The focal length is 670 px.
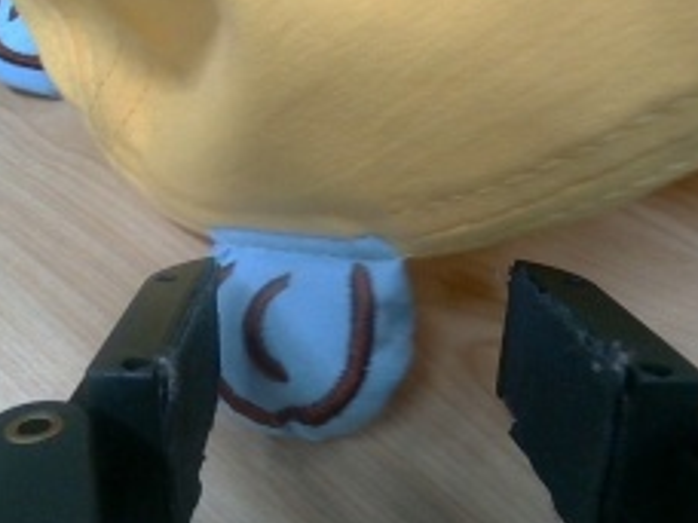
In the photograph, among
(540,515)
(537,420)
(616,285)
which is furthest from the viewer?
(616,285)

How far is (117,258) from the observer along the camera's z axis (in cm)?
14.5

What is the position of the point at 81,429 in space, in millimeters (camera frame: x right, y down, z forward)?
(-27, 17, 64)

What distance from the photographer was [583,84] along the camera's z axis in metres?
0.09

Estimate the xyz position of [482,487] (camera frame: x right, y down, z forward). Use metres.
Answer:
(0.022, 0.039, 0.114)

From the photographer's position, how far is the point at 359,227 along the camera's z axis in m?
0.11

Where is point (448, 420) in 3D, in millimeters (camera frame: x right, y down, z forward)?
(18, 29, 121)

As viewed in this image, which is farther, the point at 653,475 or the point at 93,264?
the point at 93,264

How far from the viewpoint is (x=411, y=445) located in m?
0.12

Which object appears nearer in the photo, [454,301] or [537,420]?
[537,420]

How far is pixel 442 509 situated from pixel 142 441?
6.1 cm

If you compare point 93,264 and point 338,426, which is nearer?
point 338,426

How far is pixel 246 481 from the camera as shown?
0.12m

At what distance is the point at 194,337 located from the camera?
7.9 centimetres

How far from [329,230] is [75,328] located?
61 mm

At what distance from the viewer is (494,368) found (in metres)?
0.13

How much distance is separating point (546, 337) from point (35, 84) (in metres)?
0.15

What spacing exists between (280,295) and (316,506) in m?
0.04

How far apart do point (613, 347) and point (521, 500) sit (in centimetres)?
4.8

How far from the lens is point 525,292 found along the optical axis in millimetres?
92

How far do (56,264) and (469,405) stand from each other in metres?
0.09

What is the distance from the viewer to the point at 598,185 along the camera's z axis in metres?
0.09

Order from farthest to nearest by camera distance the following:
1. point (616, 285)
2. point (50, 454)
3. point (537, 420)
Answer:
point (616, 285) → point (537, 420) → point (50, 454)
